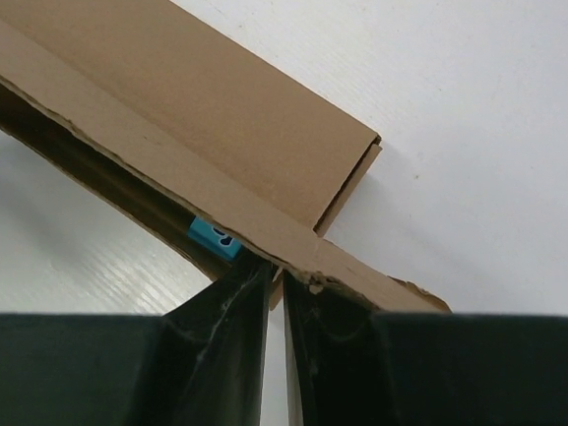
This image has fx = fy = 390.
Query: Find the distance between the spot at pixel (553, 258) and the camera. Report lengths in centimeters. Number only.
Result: 22.2
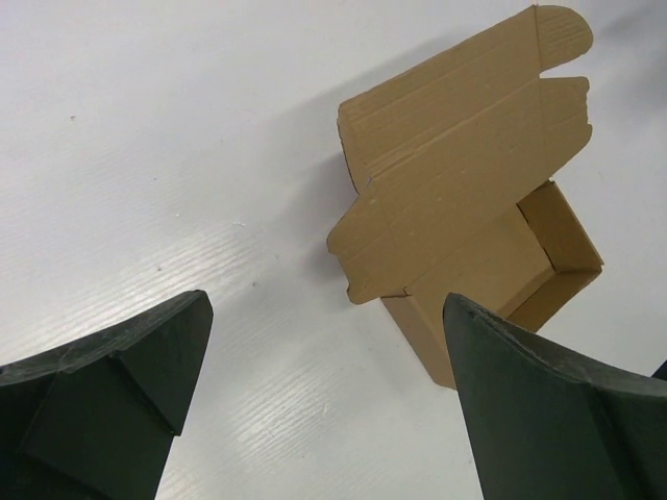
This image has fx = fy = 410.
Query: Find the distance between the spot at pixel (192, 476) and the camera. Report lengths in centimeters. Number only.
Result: 28.7
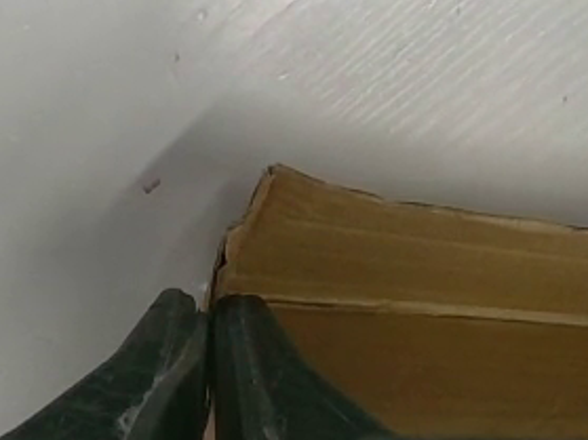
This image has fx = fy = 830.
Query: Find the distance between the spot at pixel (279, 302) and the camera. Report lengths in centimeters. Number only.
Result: 16.8
